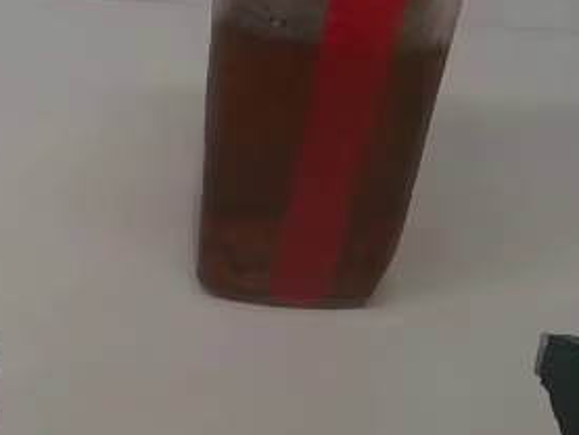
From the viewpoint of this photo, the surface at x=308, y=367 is 7in away.
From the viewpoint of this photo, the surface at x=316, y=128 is 6in away.
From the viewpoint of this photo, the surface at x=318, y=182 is 7in away.
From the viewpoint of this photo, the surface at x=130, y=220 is 8in away.
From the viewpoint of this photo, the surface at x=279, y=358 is 7in away.
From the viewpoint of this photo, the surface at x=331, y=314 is 7in away.
